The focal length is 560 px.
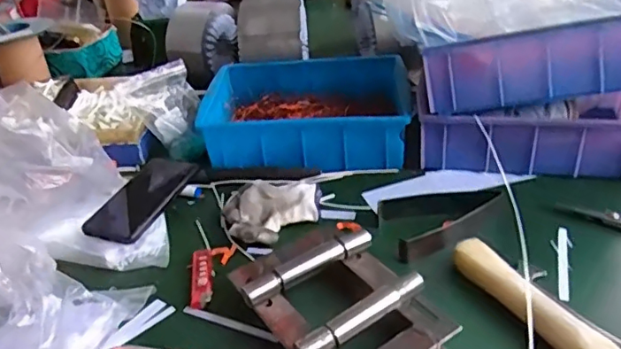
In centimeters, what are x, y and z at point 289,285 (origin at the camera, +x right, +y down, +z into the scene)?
(-2.0, 10.9, 54.8)

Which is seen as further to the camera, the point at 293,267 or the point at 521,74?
the point at 521,74

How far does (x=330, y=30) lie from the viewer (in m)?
1.483

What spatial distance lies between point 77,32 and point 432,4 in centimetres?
84.6

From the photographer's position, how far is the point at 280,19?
37.10 inches

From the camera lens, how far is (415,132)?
2.539 feet

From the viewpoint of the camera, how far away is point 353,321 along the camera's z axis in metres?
0.487

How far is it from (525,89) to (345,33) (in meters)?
0.856

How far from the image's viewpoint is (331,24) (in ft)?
4.924

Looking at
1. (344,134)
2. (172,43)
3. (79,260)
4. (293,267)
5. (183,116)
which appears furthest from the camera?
(172,43)

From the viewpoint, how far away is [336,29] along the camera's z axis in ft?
4.860

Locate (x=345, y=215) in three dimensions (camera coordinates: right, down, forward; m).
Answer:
(0.043, 0.051, 0.691)

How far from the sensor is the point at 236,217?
0.673 m

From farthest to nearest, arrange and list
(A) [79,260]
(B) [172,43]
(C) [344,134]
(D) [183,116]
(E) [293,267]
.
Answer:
(B) [172,43] → (D) [183,116] → (C) [344,134] → (A) [79,260] → (E) [293,267]

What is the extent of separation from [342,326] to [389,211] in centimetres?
21.2

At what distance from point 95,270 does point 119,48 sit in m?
0.742

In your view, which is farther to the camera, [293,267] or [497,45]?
[497,45]

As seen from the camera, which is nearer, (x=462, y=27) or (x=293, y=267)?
(x=293, y=267)

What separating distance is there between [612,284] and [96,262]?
0.570m

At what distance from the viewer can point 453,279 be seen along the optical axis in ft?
1.966

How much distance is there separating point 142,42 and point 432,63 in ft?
2.314

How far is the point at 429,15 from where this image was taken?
0.680 metres

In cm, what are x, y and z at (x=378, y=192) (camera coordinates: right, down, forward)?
(8.9, 2.4, 73.0)
